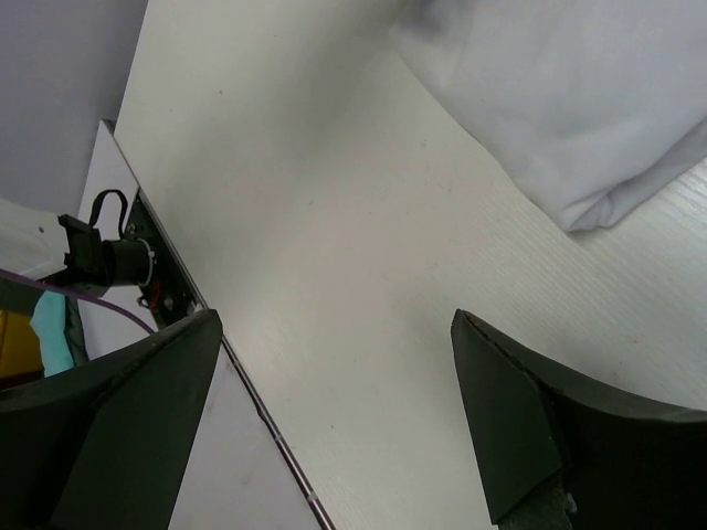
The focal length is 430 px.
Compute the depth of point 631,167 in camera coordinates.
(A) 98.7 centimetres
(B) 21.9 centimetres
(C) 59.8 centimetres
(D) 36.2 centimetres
B
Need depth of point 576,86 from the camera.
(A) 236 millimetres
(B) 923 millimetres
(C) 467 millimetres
A
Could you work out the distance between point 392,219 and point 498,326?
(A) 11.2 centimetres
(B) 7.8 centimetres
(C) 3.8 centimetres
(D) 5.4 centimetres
A
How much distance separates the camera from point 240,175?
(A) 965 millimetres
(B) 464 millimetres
B
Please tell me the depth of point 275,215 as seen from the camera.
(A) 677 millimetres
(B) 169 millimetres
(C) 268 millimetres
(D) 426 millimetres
D
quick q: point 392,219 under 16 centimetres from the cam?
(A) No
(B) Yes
A
